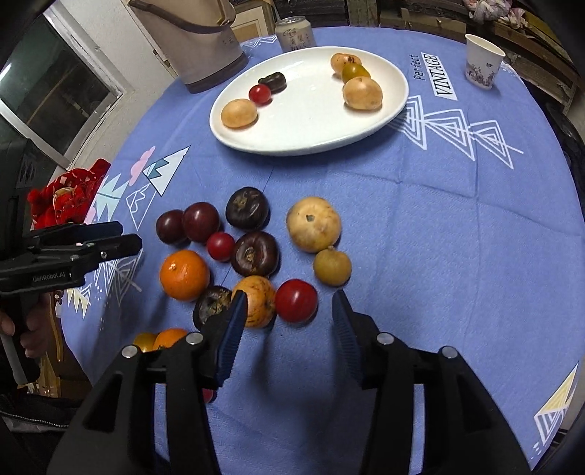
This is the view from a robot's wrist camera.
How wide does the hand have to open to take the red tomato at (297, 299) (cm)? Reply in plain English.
For the red tomato at (297, 299), the width is 3.0 cm.
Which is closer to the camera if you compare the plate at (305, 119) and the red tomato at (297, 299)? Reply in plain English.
Comparing the plate at (305, 119) with the red tomato at (297, 299), the nearer to the camera is the red tomato.
